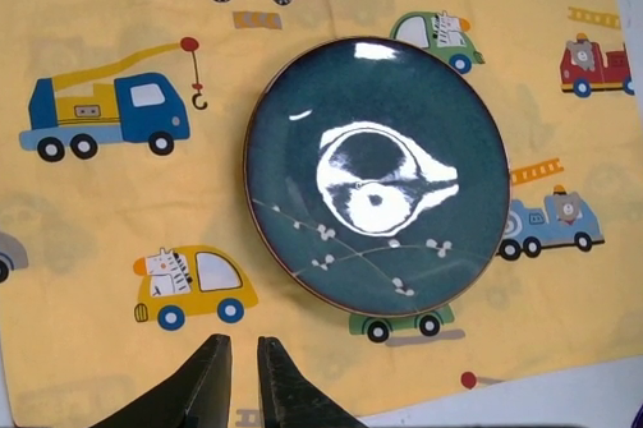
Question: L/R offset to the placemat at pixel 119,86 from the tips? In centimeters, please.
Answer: Should be 9.5 centimeters to the left.

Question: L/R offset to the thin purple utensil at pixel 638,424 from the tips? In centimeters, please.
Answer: Should be 33.4 centimeters to the right.

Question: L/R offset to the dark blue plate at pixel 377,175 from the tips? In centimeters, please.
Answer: Should be 9.8 centimeters to the right.

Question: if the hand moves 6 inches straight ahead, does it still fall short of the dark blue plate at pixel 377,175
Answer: Yes.

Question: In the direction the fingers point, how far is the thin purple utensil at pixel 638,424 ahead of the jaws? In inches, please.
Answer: 3.8 inches ahead.

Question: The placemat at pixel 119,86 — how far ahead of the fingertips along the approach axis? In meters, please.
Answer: 0.259 meters forward.

